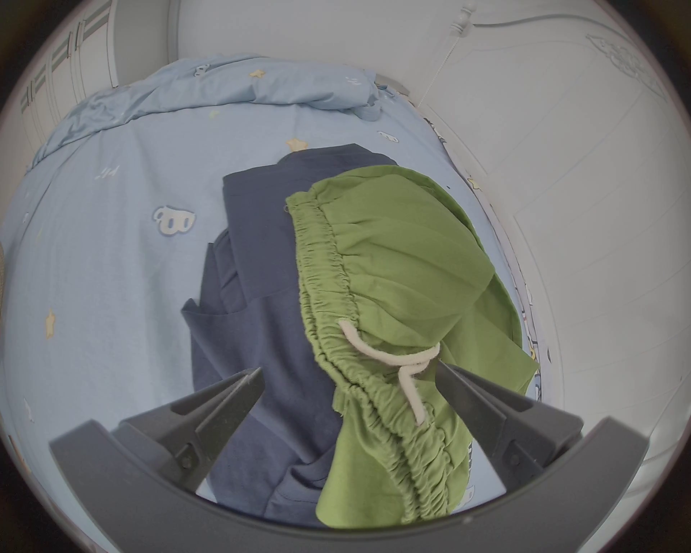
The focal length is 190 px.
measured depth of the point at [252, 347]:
12.3 centimeters.
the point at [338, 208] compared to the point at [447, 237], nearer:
The point at [447, 237].
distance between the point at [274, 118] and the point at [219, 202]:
23.6 centimeters.
